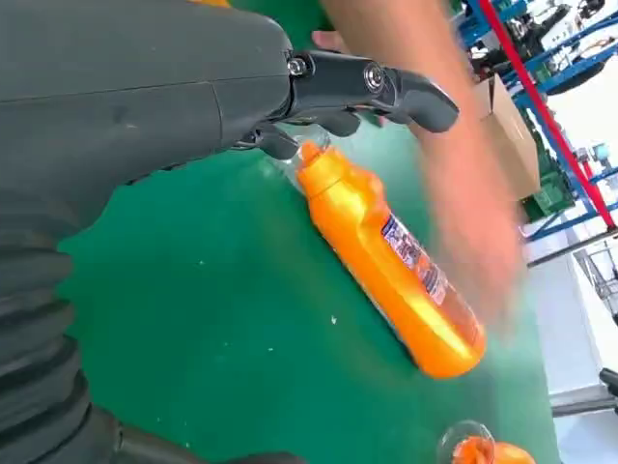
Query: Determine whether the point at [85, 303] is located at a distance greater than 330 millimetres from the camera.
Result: nope
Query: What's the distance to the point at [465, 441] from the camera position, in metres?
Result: Looks like 0.435 metres.
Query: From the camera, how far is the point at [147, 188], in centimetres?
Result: Roughly 30.4 centimetres.
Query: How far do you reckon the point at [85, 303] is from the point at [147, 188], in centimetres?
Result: Approximately 9.4 centimetres.
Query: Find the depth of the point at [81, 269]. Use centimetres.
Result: Its depth is about 24.8 centimetres.
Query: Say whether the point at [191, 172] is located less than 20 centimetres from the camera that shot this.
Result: nope
